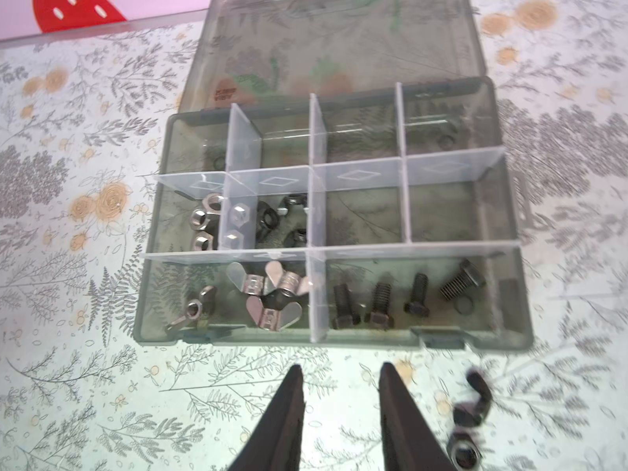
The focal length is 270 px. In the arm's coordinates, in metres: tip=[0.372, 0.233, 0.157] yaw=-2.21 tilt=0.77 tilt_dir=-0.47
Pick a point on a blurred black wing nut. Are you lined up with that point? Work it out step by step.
Blurred black wing nut: at (483, 395)
Going straight down, the gripper lands at: (362, 348)
Error right in the picture ≈ 0.086 m
Error up in the picture ≈ -0.033 m
Picture right, in the arm's axes = (cos(yaw), sin(yaw)) = (cos(-2.21), sin(-2.21)) = (-0.597, -0.803)
Picture up, in the arm's axes = (-sin(yaw), cos(yaw)) = (0.803, -0.597)
Move = error right * picture right + error up * picture up = 0.086 * (-0.597, -0.803) + (-0.033) * (0.803, -0.597) = (-0.078, -0.049) m
Goal = tip + move = (0.372, 0.233) + (-0.078, -0.049) = (0.294, 0.184) m
Length of the move = sqrt((-0.078)^2 + (-0.049)^2) = 0.092 m
Lined up (within 0.02 m)? 0.092 >= 0.02, so no
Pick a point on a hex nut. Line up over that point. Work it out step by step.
Hex nut: at (465, 451)
Going straight down, the gripper lands at: (362, 348)
Error right in the picture ≈ 0.070 m
Error up in the picture ≈ -0.071 m
Picture right, in the arm's axes = (cos(yaw), sin(yaw)) = (cos(-2.21), sin(-2.21)) = (-0.597, -0.803)
Picture up, in the arm's axes = (-sin(yaw), cos(yaw)) = (0.803, -0.597)
Move = error right * picture right + error up * picture up = 0.070 * (-0.597, -0.803) + (-0.071) * (0.803, -0.597) = (-0.099, -0.014) m
Goal = tip + move = (0.372, 0.233) + (-0.099, -0.014) = (0.273, 0.219) m
Length of the move = sqrt((-0.099)^2 + (-0.014)^2) = 0.100 m
Lined up before moving (within 0.02 m)? 0.100 >= 0.02, so no
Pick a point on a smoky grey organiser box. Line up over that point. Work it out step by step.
Smoky grey organiser box: at (148, 293)
Going straight down, the gripper lands at: (362, 348)
Error right in the picture ≈ -0.181 m
Error up in the picture ≈ 0.039 m
Picture right, in the arm's axes = (cos(yaw), sin(yaw)) = (cos(-2.21), sin(-2.21)) = (-0.597, -0.803)
Picture up, in the arm's axes = (-sin(yaw), cos(yaw)) = (0.803, -0.597)
Move = error right * picture right + error up * picture up = -0.181 * (-0.597, -0.803) + 0.039 * (0.803, -0.597) = (0.139, 0.122) m
Goal = tip + move = (0.372, 0.233) + (0.139, 0.122) = (0.511, 0.355) m
Length of the move = sqrt(0.139^2 + 0.122^2) = 0.185 m
Lined up before moving (within 0.02 m)? 0.185 >= 0.02, so no
